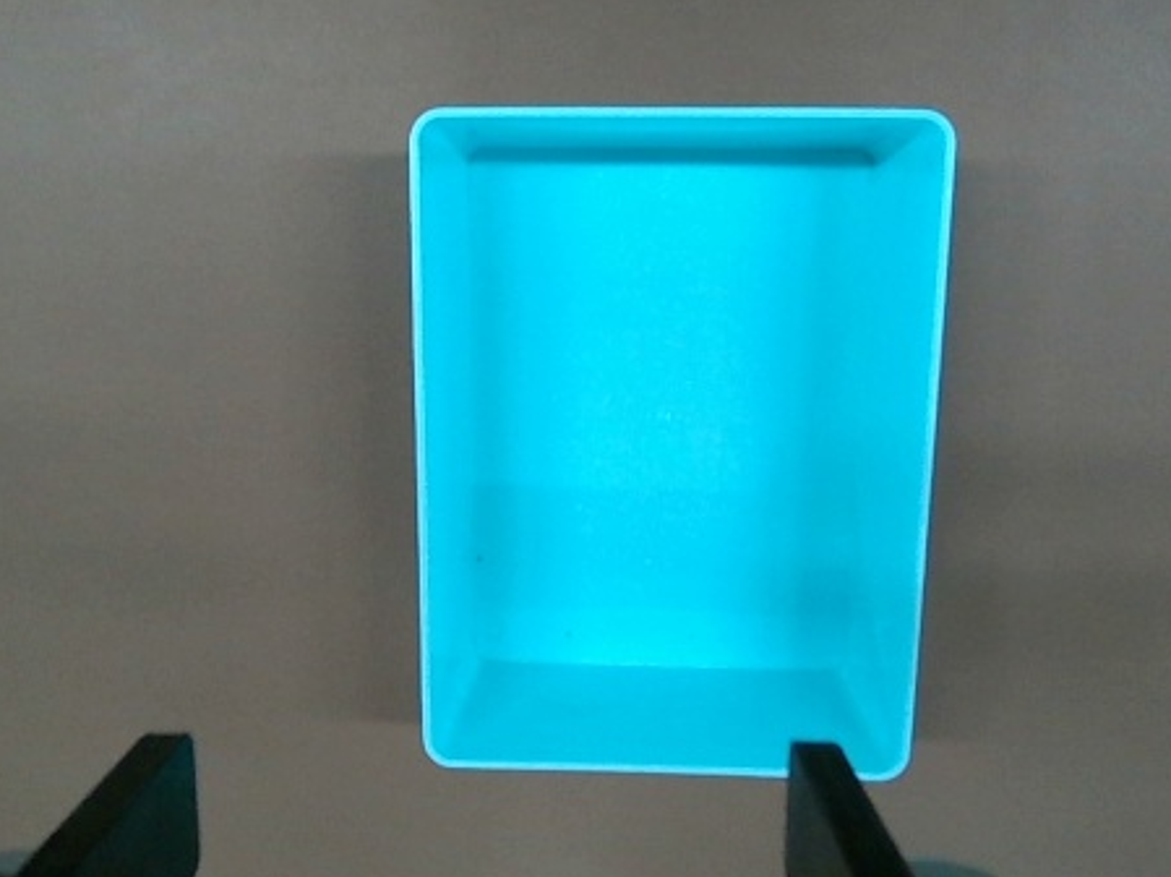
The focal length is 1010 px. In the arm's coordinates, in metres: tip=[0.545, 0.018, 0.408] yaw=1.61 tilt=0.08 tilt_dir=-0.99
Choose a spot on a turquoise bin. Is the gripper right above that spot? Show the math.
Turquoise bin: pixel (679, 306)
Where the gripper would land: (588, 388)
Gap right in the picture ~ 0.051 m
Gap up in the picture ~ 0.045 m
Picture right, in the arm's axes = (cos(yaw), sin(yaw)) = (cos(1.61), sin(1.61)) = (-0.039, 0.999)
Picture up, in the arm's axes = (-sin(yaw), cos(yaw)) = (-0.999, -0.039)
Move = gap right * picture right + gap up * picture up = 0.051 * (-0.039, 0.999) + 0.045 * (-0.999, -0.039) = (-0.047, 0.049) m
Goal = tip + move = (0.545, 0.018) + (-0.047, 0.049) = (0.498, 0.067) m
Length of the move = sqrt((-0.047)**2 + 0.049**2) = 0.068 m
Lined up (within 0.02 m)? 0.068 >= 0.02, so no
